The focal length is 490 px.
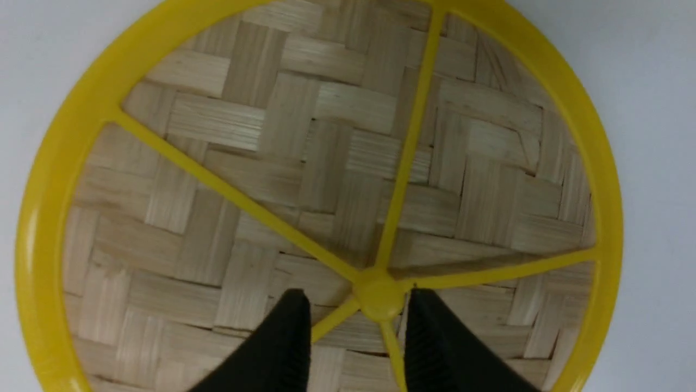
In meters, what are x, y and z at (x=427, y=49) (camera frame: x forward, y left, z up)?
(0.171, -0.027, 0.053)

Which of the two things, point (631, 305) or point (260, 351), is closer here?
point (260, 351)

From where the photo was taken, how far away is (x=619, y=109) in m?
0.210

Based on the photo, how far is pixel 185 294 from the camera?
15.7 centimetres

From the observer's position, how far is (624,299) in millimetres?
218

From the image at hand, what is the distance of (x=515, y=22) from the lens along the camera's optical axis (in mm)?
183

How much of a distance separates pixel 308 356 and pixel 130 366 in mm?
83

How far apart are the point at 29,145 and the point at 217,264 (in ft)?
0.247

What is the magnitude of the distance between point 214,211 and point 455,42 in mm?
102

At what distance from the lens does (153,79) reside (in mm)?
158

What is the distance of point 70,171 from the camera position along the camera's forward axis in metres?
0.156

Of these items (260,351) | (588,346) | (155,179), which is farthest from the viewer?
(588,346)

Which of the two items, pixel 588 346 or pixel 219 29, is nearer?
pixel 219 29

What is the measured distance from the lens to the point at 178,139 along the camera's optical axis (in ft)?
0.515

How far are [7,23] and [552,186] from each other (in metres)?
0.195

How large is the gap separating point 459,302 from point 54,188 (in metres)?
0.137

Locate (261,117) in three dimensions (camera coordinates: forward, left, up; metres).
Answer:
(0.159, 0.028, 0.027)

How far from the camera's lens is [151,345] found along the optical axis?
0.159 m

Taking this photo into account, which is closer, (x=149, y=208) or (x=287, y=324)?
(x=287, y=324)

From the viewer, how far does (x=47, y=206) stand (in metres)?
0.156

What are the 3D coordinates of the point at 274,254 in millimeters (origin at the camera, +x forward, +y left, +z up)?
(158, 24, -17)

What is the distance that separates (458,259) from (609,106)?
10.2 cm

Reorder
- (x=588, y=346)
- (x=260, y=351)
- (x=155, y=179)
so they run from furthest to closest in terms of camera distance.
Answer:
(x=588, y=346) > (x=155, y=179) > (x=260, y=351)
